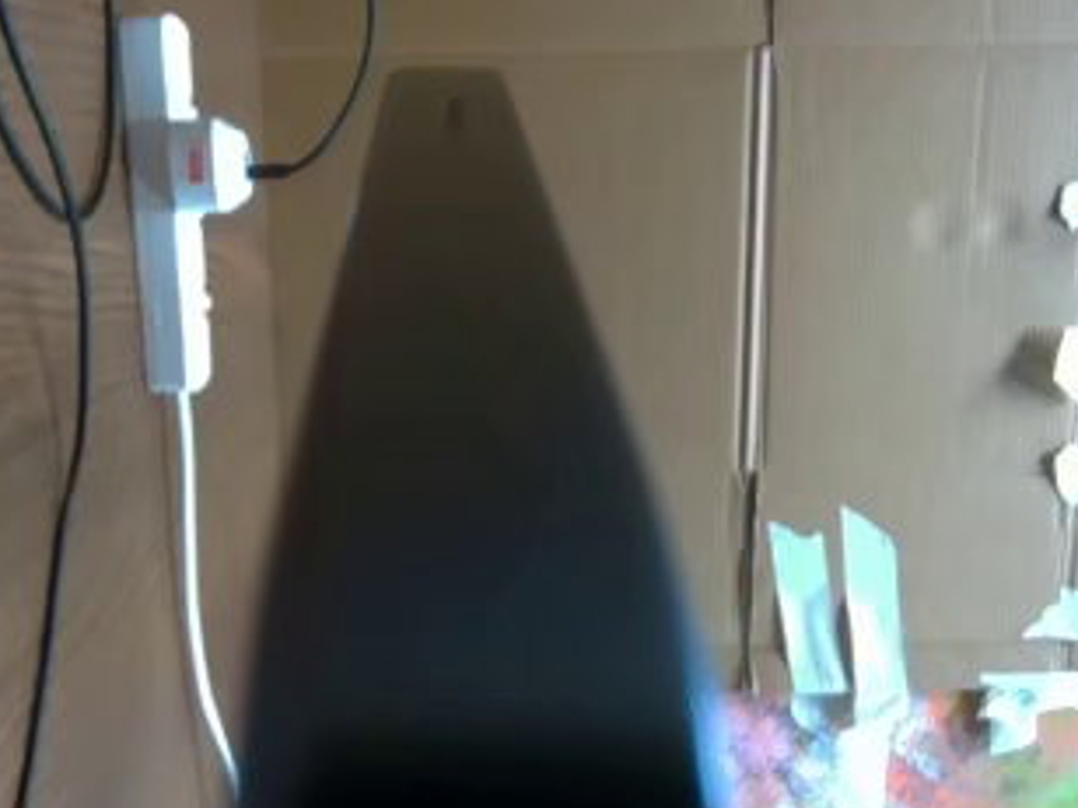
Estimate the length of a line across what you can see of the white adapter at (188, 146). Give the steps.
Physical size ≈ 20.3 cm
Edge pixels: (179, 18), (205, 384)
Apparent size = √((205 − 179)² + (384 − 18)²) = 367 px
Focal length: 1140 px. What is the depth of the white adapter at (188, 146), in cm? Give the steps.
Distance = focal length × physical size / apparent size = 1140 × 20.3 / 367 = 63.1 cm
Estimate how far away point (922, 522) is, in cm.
106.7
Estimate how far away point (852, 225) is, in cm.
101.2
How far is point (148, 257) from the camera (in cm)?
62.3
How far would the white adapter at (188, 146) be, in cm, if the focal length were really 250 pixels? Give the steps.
Distance = focal length × physical size / apparent size = 250 × 20.3 / 367 = 13.8 cm
